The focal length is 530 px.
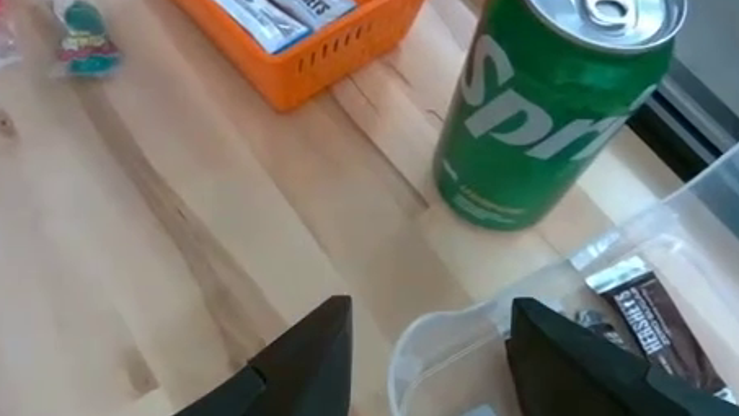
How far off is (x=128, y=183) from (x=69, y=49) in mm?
78

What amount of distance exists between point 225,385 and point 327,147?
212 mm

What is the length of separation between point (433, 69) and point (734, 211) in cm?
17.3

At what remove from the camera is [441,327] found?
0.769ft

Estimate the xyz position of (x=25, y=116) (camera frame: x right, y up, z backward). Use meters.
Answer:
(-0.169, 0.045, -0.271)

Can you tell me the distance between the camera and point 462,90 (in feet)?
0.677

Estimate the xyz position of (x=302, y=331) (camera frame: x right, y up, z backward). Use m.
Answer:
(-0.011, -0.020, -0.088)

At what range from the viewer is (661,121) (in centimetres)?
27.9

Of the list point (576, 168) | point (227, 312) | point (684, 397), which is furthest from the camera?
point (227, 312)

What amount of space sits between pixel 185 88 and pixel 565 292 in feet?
0.714

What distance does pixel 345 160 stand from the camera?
0.272 m

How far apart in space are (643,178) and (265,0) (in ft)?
0.744

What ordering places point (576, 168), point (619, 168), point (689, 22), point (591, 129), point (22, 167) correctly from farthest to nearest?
point (689, 22), point (619, 168), point (22, 167), point (576, 168), point (591, 129)

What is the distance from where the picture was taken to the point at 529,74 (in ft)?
0.546

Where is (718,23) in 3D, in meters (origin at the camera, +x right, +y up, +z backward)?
(1.040, 0.549, -1.556)

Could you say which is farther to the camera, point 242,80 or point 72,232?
point 242,80

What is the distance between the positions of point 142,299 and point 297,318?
67 millimetres

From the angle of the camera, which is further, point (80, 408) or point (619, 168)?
point (619, 168)

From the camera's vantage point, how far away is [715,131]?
0.923 feet

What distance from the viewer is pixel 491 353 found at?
23.0cm

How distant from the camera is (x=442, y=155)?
0.242 meters

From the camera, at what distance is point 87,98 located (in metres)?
0.278

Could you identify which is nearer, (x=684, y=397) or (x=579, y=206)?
(x=684, y=397)
